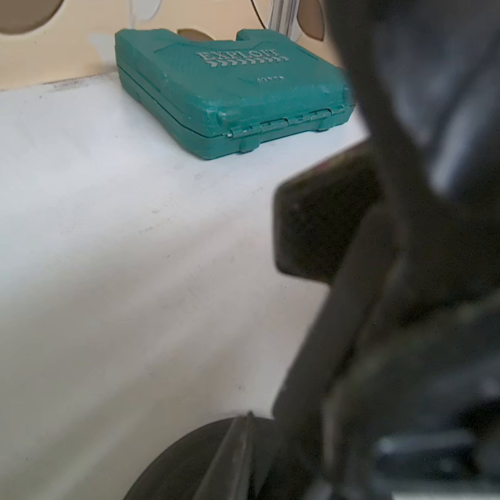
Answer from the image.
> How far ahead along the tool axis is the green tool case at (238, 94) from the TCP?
about 0.287m
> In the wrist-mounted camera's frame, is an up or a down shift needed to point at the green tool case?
up
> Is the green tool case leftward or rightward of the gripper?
left
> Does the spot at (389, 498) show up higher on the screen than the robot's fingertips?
no
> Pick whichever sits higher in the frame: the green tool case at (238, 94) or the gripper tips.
the green tool case at (238, 94)
